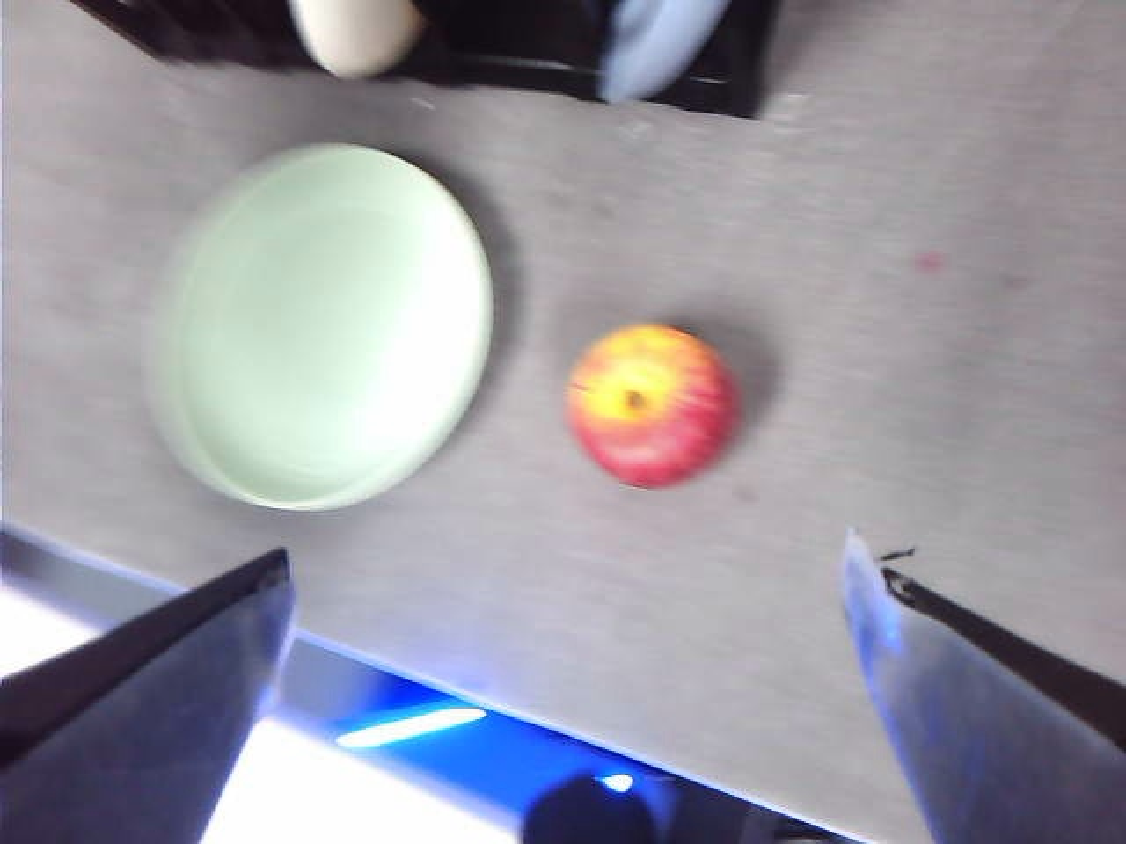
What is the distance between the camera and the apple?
The apple sits about 32.8 centimetres away.
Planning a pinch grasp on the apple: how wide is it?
The apple: about 6.9 centimetres.
